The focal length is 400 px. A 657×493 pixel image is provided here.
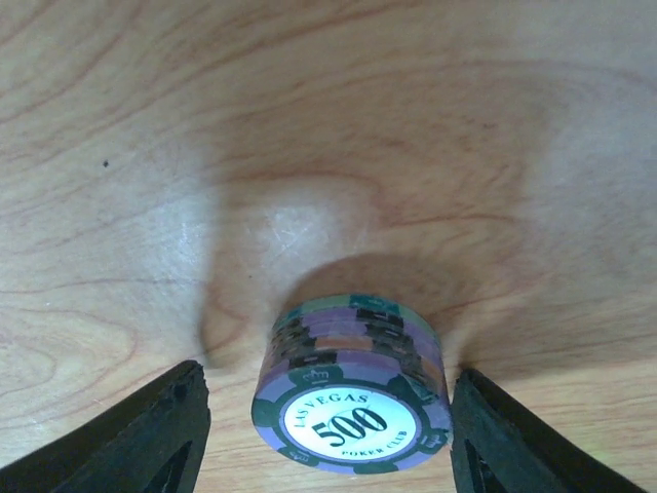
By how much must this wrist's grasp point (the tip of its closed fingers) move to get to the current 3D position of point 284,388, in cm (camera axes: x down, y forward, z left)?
(-0.6, -2.1, 0.9)

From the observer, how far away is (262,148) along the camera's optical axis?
2.62 inches

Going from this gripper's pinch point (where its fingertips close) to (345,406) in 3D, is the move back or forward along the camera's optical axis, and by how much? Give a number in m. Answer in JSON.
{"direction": "back", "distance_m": 0.020}

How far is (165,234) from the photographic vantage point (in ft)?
0.258

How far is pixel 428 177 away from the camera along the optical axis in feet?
0.220

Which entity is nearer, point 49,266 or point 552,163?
point 552,163

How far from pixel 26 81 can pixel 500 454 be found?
0.326 ft

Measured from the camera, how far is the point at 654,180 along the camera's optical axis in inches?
2.51

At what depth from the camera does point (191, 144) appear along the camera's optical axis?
0.067 metres

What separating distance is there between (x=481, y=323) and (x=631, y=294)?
0.028 meters

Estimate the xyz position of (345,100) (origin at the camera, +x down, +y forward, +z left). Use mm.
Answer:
(-22, 61, -3)

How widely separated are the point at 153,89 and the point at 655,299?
0.323 feet

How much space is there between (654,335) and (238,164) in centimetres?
9.0

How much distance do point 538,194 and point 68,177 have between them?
0.273 ft

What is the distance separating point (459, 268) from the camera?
7.7 cm

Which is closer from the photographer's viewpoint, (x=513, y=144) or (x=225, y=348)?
(x=513, y=144)

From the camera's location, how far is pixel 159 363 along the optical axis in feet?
0.337

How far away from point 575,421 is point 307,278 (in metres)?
0.079

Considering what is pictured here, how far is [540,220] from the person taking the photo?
0.228 ft

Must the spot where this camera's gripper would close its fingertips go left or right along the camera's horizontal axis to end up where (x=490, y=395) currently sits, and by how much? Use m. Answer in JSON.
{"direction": "right", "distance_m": 0.029}

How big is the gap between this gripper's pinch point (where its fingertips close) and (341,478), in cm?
5.4

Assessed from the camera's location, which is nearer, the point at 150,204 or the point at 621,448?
the point at 150,204

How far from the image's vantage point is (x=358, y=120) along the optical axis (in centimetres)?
6.3

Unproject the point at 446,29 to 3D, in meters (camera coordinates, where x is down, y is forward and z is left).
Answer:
(-0.029, 0.054, -0.016)

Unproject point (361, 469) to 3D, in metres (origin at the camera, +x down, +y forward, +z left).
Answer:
(0.050, 0.089, -0.008)
